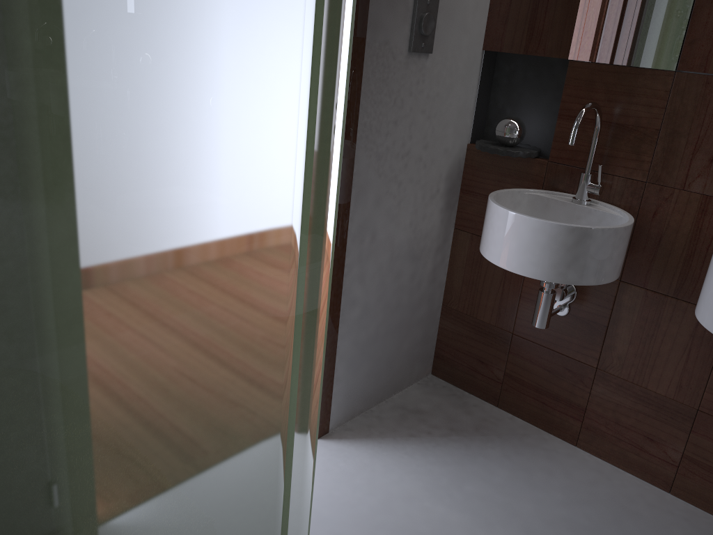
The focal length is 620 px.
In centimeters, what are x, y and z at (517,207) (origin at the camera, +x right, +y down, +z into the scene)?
(52, -20, 201)

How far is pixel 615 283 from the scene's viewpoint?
6.44ft

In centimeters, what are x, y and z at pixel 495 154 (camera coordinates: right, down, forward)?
(48, -39, 215)

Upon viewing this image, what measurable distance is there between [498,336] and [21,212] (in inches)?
80.8

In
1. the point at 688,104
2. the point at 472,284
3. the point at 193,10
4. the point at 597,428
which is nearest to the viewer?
the point at 193,10

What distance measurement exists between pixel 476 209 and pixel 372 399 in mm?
793

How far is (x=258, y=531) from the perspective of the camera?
0.72 metres

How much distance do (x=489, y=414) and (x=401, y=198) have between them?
0.90 metres

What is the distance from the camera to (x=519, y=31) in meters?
2.01

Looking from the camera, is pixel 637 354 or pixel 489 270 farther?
pixel 489 270

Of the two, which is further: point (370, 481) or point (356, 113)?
point (370, 481)

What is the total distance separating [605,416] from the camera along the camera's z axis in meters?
2.08

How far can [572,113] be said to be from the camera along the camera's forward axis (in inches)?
76.6

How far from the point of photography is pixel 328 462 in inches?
77.6

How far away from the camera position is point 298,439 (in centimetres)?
73

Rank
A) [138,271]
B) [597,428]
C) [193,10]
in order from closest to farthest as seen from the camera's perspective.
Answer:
[193,10] → [138,271] → [597,428]

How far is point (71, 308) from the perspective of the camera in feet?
1.51

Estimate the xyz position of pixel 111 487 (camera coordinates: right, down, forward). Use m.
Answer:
(-0.22, 0.19, 0.54)

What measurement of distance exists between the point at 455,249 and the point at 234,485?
5.85 feet

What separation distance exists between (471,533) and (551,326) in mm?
764

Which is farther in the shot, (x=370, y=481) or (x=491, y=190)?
(x=491, y=190)

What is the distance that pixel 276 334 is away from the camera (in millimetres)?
642

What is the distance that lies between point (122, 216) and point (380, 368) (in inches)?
72.5
